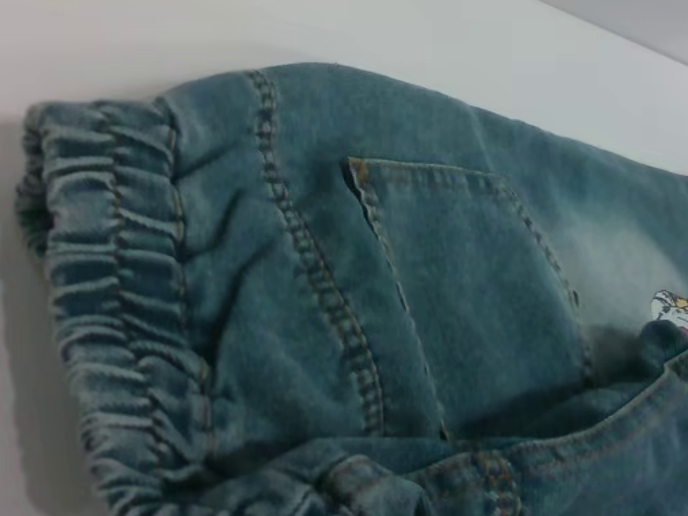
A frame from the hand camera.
Which is at less depth: the spot at (546, 301) or the spot at (188, 218)?
spot at (188, 218)
distance from camera to the spot at (401, 243), in m? Just the number.
0.315
Distance between the spot at (546, 301) and the spot at (515, 439) please
[m] Just the number.
0.107
Estimate the distance from the camera to the spot at (339, 375). [m] Just the number.
0.257
The spot at (339, 375) and the spot at (188, 218): distance, in m? Just the number.
0.067
So how far away from us is the spot at (455, 312) in this picture, in m? Just the number.
0.325
Distance of the spot at (109, 182) from the lens, in m? Just the number.
0.224
Less than 0.56 metres between the lens and the spot at (515, 439)?
Yes.
